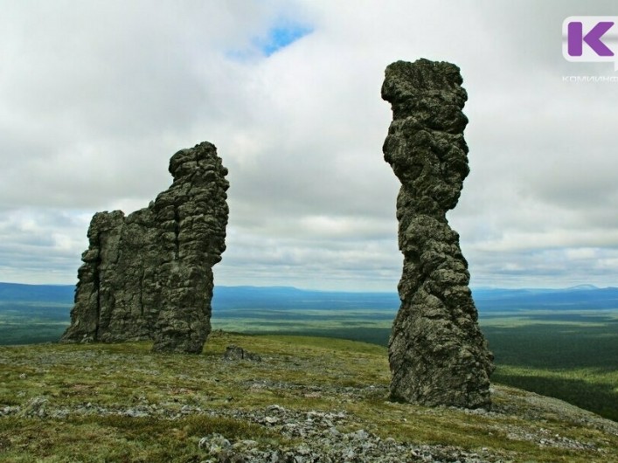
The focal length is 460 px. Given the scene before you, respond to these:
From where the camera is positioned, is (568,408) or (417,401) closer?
(417,401)

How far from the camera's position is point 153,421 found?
26.2 metres

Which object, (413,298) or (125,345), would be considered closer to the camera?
(413,298)

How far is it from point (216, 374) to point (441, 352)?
77.6ft

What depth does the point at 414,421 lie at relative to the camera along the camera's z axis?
32.2 metres

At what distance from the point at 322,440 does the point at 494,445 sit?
34.2 feet

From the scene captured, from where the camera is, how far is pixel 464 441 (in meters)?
26.7

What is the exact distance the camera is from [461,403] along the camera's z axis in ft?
130

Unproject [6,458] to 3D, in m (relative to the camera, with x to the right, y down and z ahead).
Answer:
(-12.92, 9.69, 19.60)

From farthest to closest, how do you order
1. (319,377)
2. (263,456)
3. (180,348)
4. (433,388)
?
(180,348) → (319,377) → (433,388) → (263,456)

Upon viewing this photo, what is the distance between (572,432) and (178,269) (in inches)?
2118

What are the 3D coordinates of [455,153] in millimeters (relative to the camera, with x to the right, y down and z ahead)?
(15062, -8025, 47199)

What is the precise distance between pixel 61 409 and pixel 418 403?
2812 centimetres

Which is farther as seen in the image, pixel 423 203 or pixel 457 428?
pixel 423 203

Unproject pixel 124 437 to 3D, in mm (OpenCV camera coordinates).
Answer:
(-9295, 10374, 23146)

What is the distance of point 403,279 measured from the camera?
46527mm

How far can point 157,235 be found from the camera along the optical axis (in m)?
77.9

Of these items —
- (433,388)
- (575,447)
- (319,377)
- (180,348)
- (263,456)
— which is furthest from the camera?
(180,348)

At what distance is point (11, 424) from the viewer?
24331 mm

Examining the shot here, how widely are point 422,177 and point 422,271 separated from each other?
9.52 m

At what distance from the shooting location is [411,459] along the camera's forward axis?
22.7 meters

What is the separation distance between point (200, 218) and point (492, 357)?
4625 cm

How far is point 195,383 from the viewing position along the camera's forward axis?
40.5m
